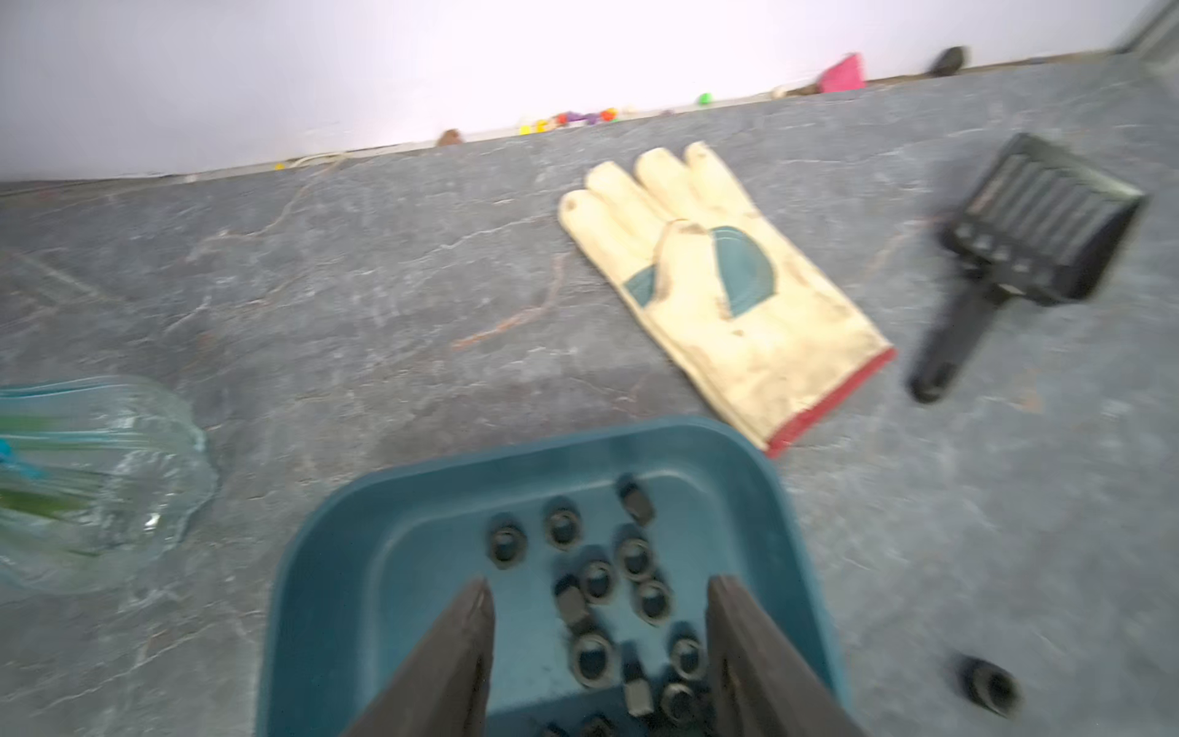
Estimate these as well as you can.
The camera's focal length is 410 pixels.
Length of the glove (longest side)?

9.4 inches.

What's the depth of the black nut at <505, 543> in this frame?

9.9 inches.

